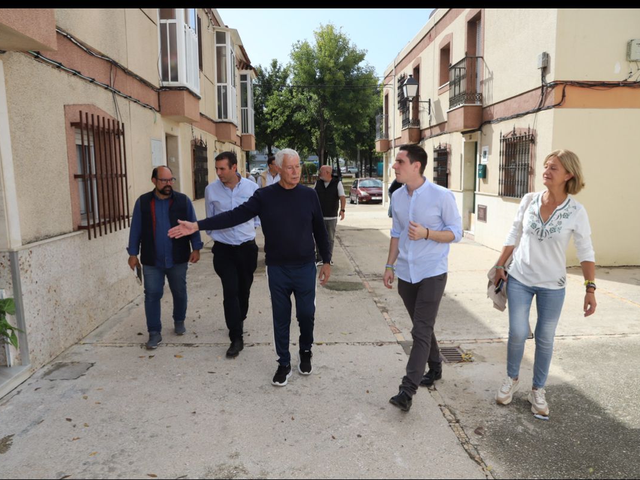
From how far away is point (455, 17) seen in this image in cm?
1266

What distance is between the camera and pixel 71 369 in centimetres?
425

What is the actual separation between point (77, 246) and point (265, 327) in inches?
83.4

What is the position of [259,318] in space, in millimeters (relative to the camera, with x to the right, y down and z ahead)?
(-700, 915, 5783)

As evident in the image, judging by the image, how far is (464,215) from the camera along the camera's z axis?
12.7 metres

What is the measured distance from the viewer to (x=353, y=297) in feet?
22.5

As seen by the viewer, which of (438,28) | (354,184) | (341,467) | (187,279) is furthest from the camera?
(354,184)

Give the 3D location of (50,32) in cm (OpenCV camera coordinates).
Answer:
(-214, -165, 392)

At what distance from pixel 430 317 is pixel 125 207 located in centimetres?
466

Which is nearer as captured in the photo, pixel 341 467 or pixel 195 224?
pixel 341 467

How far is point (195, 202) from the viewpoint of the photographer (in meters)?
11.6

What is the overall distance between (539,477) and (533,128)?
726 cm

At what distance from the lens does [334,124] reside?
32278mm

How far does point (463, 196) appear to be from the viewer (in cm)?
1266

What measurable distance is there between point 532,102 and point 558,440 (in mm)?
7085

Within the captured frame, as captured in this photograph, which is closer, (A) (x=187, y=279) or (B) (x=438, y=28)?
(A) (x=187, y=279)

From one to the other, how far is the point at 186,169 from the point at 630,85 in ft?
27.6

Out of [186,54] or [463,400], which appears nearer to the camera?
[463,400]

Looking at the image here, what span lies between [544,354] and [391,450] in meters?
1.37

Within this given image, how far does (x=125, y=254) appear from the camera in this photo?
6465 mm

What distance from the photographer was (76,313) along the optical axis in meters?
4.92

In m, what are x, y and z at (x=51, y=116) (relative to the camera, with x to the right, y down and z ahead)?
(-2.54, -1.17, 4.66)

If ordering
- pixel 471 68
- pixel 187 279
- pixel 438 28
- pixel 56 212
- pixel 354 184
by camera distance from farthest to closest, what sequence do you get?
pixel 354 184
pixel 438 28
pixel 471 68
pixel 187 279
pixel 56 212
